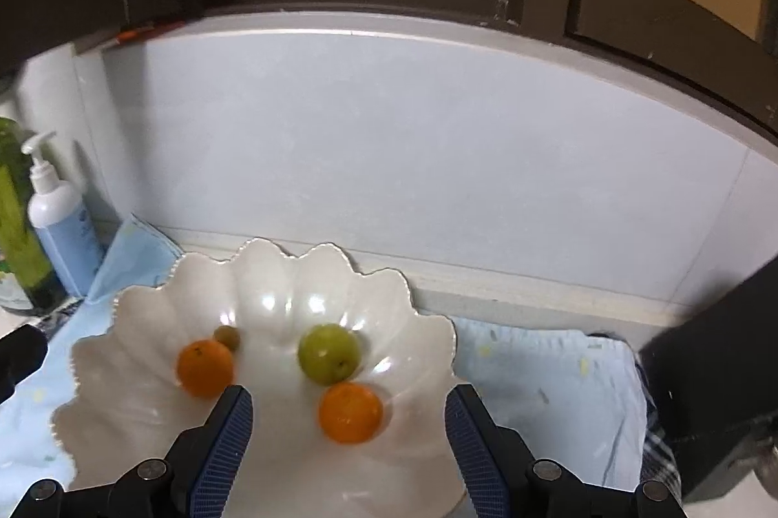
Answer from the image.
<question>What's the depth of the white wavy bowl at column 130, row 421 in this frame? Roughly is fine. Write numbers in words.</question>
<answer>Twenty-six centimetres</answer>
<question>What's the depth of the bigger green fruit at column 329, row 351 in this frame? Roughly is fine. Write numbers in words.</question>
<answer>Twenty-nine centimetres</answer>
<question>Does the bigger green fruit at column 329, row 351 measure wider than 7 centimetres across?</question>
<answer>No</answer>
